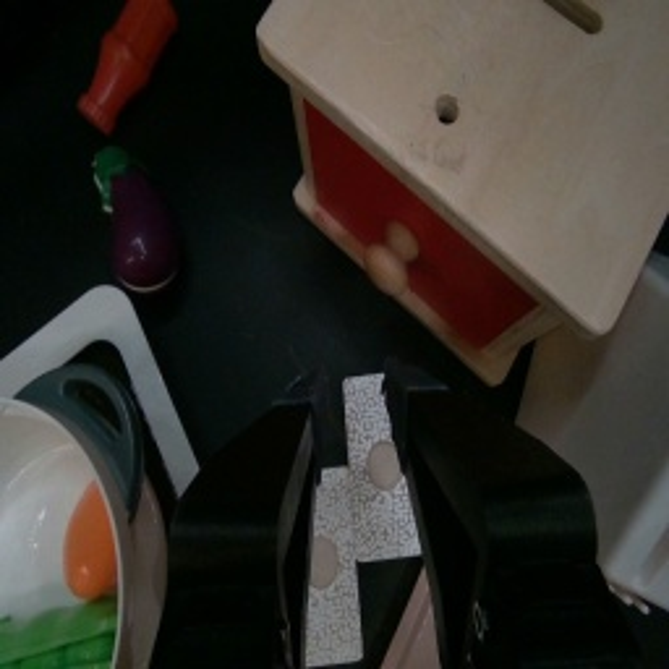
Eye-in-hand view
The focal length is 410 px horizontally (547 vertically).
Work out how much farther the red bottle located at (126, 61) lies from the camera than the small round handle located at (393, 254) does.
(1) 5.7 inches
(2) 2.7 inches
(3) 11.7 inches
2

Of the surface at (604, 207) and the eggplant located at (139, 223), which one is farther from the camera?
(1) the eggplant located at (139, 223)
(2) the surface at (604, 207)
1

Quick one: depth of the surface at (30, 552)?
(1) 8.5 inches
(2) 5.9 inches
1

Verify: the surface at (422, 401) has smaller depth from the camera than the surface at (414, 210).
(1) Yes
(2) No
1

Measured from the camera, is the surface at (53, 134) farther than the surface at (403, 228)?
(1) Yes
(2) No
1

